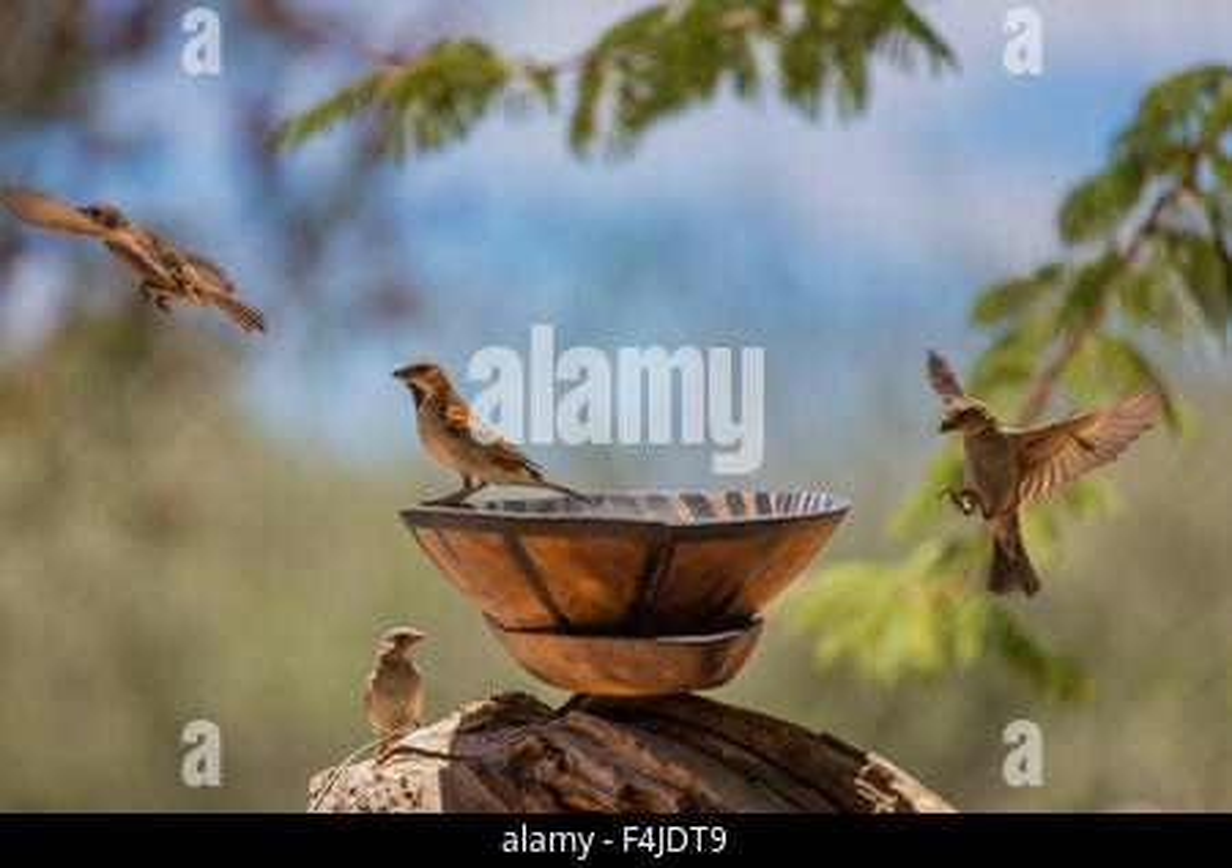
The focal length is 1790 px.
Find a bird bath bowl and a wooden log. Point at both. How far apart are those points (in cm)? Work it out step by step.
Bird bath bowl: at (628, 579), depth ≈ 102.7 cm
Wooden log: at (617, 765), depth ≈ 104.6 cm
Offset in the image plane ≈ 11.1 cm
Depth offset = 104.6 - 102.7 = 1.9 cm
Total distance = √(offset in the image plane² + depth offset²) = √(11.1² + 1.9²) = 11.3 cm
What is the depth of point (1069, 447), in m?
1.037
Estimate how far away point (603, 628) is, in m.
1.057
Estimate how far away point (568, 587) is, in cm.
103.3
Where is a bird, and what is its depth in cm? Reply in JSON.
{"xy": [1028, 464], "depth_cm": 104.5}
